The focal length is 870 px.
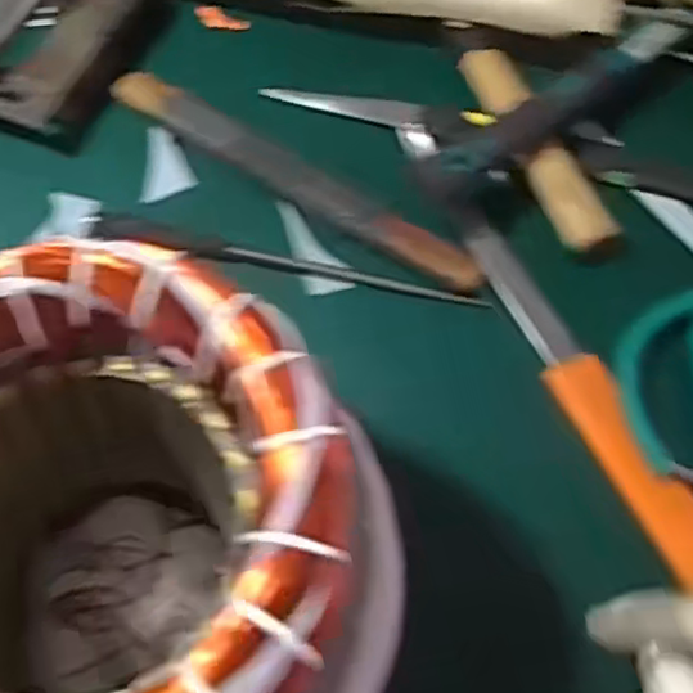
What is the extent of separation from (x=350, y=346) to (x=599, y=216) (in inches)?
5.76

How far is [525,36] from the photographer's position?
0.49 metres

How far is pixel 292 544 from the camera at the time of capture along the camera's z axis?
21.5cm

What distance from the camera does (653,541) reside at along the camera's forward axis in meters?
0.41

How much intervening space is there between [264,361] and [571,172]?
29.0 cm

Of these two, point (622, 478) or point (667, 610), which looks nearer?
point (667, 610)

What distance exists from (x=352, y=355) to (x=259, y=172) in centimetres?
11.8

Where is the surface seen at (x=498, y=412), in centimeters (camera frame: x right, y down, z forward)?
(6.9, 2.7, 43.0)

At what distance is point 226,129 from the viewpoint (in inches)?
19.03

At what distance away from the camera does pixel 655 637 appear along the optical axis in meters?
0.33

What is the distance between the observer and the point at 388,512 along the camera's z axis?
1.296ft

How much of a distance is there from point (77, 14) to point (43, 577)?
0.32 m

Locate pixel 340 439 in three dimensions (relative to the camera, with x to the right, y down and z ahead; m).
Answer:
(-0.002, 0.021, 0.225)

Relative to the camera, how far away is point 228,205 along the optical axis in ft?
1.55

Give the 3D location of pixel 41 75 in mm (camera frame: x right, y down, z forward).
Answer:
(-173, -154, 464)

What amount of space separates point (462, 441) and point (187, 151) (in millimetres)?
216

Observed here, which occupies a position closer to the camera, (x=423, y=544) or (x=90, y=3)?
(x=423, y=544)

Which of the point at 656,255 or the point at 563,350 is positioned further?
the point at 656,255

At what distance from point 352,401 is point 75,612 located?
15.3cm

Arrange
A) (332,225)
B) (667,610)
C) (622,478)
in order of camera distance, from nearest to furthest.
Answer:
1. (667,610)
2. (622,478)
3. (332,225)

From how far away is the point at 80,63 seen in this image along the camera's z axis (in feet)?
1.55

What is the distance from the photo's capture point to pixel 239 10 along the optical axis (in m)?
0.53

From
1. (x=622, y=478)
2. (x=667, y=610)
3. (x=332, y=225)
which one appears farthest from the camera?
(x=332, y=225)
